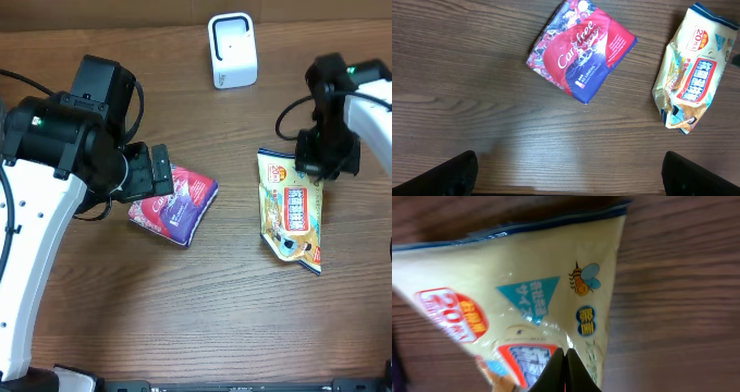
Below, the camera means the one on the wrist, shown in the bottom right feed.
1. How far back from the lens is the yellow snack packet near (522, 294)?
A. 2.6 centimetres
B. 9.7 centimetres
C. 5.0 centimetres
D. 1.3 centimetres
B
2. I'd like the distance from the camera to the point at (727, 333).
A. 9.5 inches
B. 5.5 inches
B
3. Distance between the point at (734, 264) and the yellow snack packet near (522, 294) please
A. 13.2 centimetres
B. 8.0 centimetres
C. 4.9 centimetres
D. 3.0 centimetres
A
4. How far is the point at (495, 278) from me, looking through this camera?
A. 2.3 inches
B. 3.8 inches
B
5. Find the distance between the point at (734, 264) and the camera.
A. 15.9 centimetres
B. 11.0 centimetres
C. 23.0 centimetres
B
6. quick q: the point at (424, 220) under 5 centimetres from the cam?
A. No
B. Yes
A
